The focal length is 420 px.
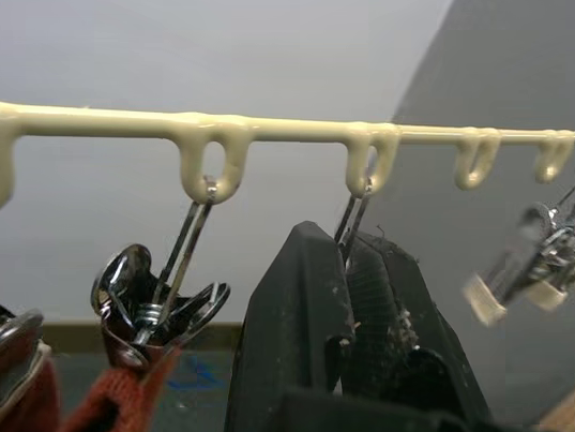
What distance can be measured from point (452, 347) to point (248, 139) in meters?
0.056

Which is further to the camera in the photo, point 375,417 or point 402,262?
point 402,262

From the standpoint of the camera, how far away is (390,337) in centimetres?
6.6

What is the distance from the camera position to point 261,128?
0.090 m

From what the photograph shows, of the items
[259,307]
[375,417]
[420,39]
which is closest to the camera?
[375,417]

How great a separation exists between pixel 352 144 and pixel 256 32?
589 mm

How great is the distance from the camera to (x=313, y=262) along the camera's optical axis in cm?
7.5

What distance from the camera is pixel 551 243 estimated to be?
5.53 inches

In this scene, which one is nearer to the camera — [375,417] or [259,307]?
[375,417]

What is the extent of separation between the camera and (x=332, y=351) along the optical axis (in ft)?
0.204

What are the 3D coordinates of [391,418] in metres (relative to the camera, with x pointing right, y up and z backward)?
(0.012, -0.023, -0.048)

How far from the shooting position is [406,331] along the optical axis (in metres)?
0.065

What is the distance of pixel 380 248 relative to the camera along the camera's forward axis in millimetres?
85

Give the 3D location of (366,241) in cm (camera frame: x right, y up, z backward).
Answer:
(1.7, -0.5, -8.8)

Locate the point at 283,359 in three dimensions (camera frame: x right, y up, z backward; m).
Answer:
(-0.001, -0.021, -0.060)

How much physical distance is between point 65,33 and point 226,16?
0.693 feet

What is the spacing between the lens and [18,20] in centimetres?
52.8

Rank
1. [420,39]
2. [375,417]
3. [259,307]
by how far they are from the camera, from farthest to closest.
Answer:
[420,39] → [259,307] → [375,417]

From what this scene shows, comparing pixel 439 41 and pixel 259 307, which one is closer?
pixel 259 307

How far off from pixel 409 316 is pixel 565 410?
0.432 meters

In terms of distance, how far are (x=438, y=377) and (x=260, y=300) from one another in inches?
1.22

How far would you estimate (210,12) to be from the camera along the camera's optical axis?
22.78 inches
